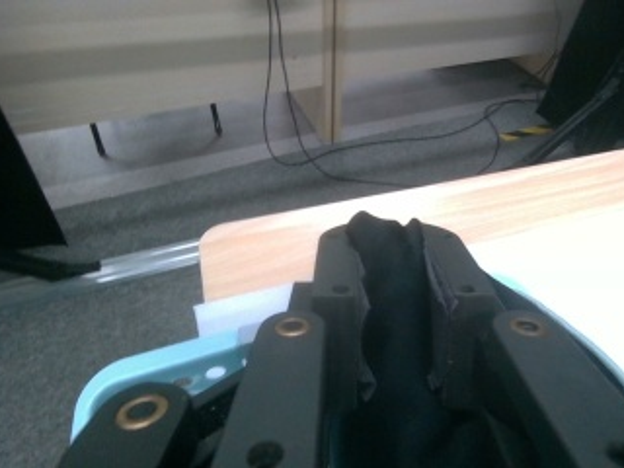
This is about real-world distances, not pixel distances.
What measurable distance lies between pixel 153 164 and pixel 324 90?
2.089 feet

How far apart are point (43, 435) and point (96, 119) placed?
811 mm

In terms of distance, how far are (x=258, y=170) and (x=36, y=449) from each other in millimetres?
943

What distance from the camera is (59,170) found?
4.803 ft

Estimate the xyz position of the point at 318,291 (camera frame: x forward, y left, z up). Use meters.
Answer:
(0.080, -0.001, -0.011)

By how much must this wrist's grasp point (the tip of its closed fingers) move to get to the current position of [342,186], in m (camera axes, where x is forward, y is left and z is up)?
(1.300, -0.085, 0.166)

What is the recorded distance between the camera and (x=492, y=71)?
6.621ft

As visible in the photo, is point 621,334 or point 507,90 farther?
point 507,90

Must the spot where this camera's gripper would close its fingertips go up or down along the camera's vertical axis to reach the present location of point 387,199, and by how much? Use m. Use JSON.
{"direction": "up", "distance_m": 0.040}

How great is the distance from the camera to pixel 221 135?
1.601 m

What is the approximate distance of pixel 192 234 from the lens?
1.254 meters

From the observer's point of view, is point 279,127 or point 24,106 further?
point 279,127

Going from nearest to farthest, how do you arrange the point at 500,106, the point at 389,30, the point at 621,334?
the point at 621,334 < the point at 389,30 < the point at 500,106

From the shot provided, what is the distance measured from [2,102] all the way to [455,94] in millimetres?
1633

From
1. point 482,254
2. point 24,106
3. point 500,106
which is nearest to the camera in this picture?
point 482,254

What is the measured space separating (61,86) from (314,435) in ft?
4.397

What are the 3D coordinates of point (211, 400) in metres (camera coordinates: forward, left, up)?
(0.067, 0.016, -0.026)

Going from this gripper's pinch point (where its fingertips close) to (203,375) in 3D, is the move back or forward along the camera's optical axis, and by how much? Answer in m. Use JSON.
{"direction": "forward", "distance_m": 0.086}

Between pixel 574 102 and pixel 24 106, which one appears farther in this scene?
pixel 574 102

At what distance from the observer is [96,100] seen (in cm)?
119.9

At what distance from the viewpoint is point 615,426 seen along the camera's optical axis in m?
0.046

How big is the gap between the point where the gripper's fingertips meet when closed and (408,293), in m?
0.021

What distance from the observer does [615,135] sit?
137.2cm

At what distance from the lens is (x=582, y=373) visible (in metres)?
0.055

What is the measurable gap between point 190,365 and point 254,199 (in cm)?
119.0

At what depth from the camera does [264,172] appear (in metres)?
1.454

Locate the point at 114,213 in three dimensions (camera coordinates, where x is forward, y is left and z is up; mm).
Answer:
(1320, 594, 62)
